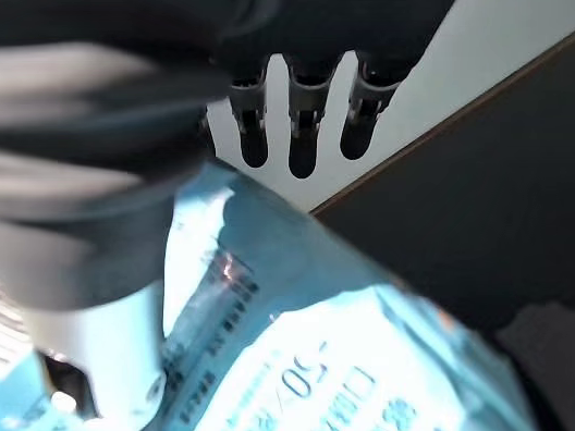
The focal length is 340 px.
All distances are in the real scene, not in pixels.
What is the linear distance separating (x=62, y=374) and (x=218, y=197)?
7.1cm

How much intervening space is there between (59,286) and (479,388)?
0.108m

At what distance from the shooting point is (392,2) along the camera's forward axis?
0.227 ft

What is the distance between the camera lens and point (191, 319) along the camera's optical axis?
10.3 cm

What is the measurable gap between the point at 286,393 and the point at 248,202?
63 millimetres

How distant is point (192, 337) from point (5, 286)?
0.174ft

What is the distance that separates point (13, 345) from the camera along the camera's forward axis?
0.311 feet

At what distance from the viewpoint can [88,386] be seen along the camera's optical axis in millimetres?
73

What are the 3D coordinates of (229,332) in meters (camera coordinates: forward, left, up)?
(0.101, 0.018, -0.036)

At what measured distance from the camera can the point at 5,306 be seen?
97 mm

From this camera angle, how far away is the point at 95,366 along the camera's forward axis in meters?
0.071

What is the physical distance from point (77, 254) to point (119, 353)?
0.029 metres

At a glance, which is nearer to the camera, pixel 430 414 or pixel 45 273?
pixel 45 273

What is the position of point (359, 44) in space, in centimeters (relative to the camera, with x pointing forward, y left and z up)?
(7.9, -1.5, 3.7)

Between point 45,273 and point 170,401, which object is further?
point 170,401

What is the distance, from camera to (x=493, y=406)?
0.096 meters

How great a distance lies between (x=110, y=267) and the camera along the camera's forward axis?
6.1cm

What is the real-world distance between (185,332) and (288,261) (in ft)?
0.129

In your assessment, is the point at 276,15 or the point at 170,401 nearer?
the point at 276,15

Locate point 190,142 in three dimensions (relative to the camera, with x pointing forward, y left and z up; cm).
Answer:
(6.1, 1.7, 1.3)

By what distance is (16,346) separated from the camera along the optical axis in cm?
9.5
